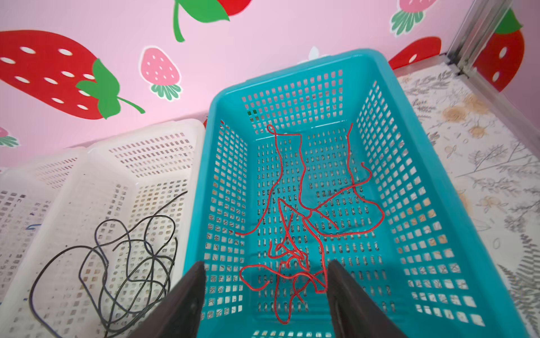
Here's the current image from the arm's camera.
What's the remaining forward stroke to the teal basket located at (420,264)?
6.6 centimeters
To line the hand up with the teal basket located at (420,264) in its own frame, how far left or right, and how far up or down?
15.9 centimeters right, then 8.5 centimeters down
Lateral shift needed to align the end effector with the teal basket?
15.9 centimeters right
